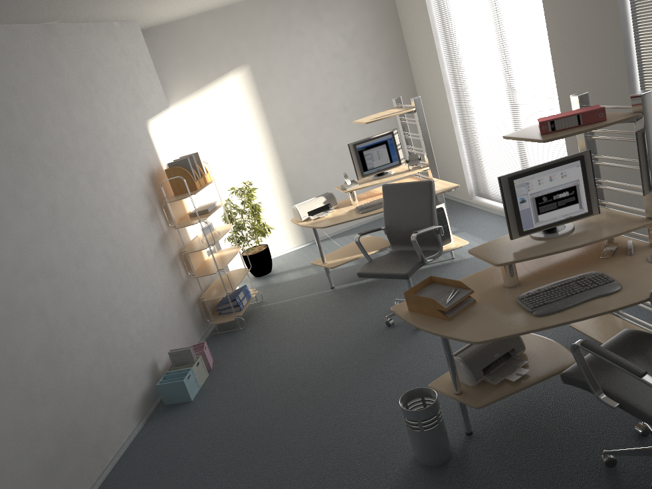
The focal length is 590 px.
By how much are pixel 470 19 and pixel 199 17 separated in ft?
9.76

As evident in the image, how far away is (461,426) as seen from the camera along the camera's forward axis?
11.2 ft

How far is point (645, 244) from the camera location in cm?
328

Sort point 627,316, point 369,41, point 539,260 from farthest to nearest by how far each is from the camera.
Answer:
point 369,41 → point 627,316 → point 539,260

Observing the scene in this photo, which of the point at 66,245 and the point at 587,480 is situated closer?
the point at 587,480

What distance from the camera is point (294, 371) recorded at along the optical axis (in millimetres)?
4595

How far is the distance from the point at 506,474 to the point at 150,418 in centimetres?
277

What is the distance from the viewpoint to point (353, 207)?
578 cm

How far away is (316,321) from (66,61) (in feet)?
9.72

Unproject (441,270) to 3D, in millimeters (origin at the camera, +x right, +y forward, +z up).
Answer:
(1098, 5603, -243)

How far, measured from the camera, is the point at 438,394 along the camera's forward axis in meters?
3.77

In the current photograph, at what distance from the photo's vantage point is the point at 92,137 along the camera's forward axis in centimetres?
467

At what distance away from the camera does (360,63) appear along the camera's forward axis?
7.25 m

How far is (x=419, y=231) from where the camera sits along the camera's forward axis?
4.41 metres

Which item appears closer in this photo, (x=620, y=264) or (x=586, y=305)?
(x=586, y=305)

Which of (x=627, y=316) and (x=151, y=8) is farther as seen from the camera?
(x=151, y=8)

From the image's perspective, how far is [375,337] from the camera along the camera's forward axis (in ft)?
15.5

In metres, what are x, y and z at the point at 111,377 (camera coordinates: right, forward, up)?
(-1.56, 4.29, -0.97)

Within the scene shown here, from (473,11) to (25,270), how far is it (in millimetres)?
4631

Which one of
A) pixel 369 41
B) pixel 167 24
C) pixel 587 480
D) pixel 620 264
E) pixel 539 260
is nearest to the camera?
pixel 587 480

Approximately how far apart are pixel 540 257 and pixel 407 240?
179 cm

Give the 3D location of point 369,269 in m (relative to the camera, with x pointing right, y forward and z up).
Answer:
(0.35, 4.64, -0.20)

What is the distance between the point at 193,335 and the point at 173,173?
151 cm
